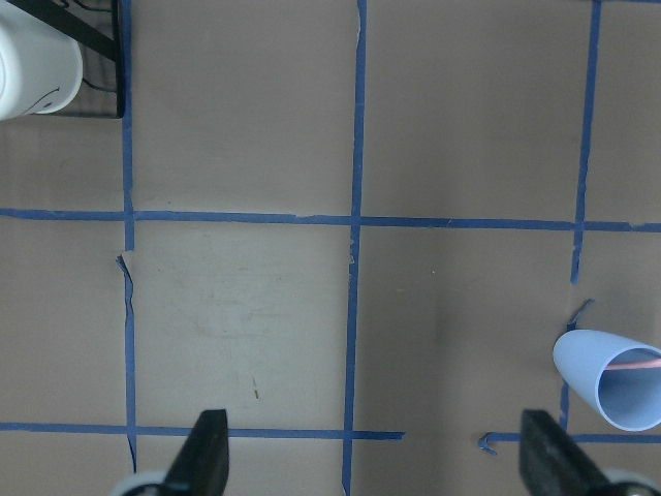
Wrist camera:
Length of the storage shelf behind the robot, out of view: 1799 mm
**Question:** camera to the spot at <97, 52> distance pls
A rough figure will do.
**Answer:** 0.45 meters

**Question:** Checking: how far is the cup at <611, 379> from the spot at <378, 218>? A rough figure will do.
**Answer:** 0.30 meters

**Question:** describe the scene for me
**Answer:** A tan surface is divided into a grid by blue tape, some of it torn or peeling. A light-coloured cup lies on its side at the lower right with something pink inside, and a white rounded object sits by a black wire frame at the upper left. Dark gripper fingers show along the bottom edge.

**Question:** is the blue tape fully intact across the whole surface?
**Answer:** No, some strips are broken or peeling, especially on the right side.

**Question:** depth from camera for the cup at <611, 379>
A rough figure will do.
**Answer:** 0.50 meters

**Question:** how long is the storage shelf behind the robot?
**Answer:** The storage shelf is 1799 mm long.

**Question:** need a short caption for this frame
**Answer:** A gripper's view of a tan surface marked with a blue tape grid, with a light-coloured cup lying on its side at the right.

